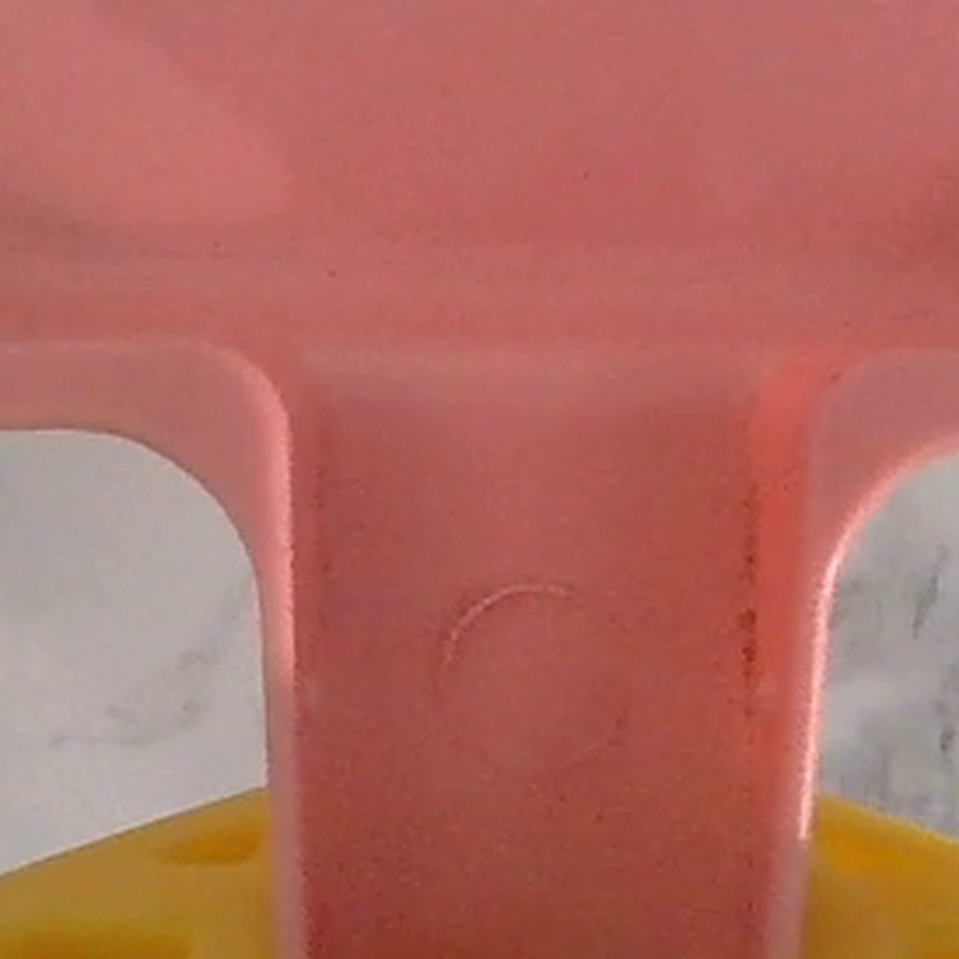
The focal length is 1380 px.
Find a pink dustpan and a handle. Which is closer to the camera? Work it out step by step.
Pink dustpan: at (544, 85), depth: about 9.1 cm
Handle: at (544, 631), depth: about 6.6 cm
Depths: 6.6 < 9.1
Closer to the camera: handle
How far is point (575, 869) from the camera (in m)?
0.068
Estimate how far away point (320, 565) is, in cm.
6.5
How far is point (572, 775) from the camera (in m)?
0.067
